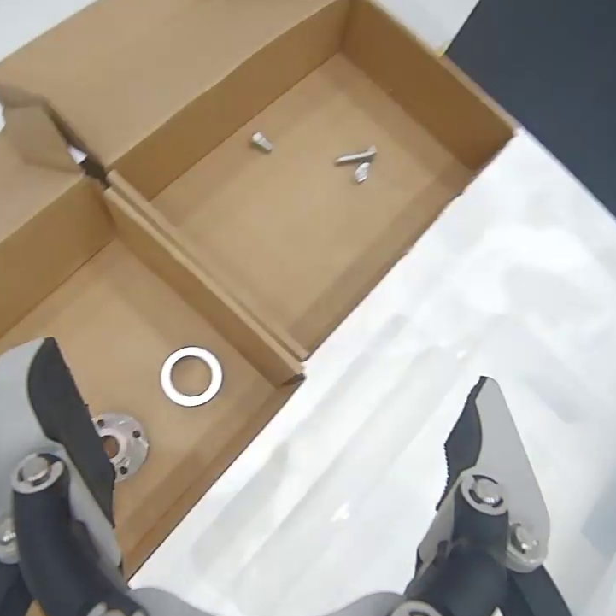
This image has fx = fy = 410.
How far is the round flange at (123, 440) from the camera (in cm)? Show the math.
Real size ≈ 5.2 cm
Endpoints: (113, 413), (136, 472)
Size in the image = sqrt((136 - 113)^2 + (472 - 413)^2) = 63 px
Depth = focal length * real size / size in the image = 410 * 5.2 / 63 = 33.8 cm
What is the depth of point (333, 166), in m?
0.416
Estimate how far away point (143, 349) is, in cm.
35.3
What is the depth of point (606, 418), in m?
0.317
